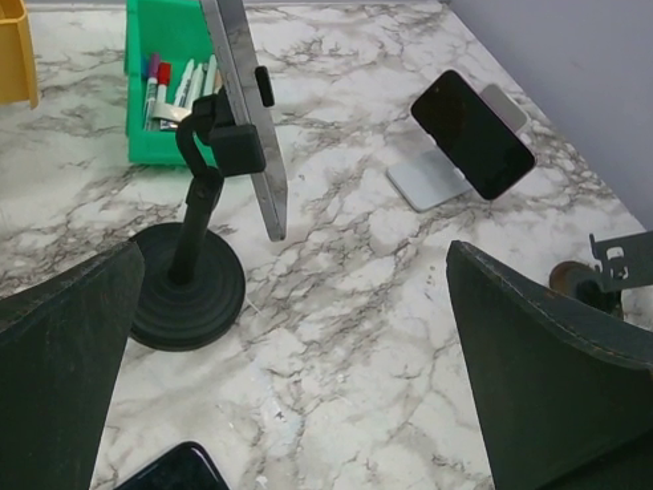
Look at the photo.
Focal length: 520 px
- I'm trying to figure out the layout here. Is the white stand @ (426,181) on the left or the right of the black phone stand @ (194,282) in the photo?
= right
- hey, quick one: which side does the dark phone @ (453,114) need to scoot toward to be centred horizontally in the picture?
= left
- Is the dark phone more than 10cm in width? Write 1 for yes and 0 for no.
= 0
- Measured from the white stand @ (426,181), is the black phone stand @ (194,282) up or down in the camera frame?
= down
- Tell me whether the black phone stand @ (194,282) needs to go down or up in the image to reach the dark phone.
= up
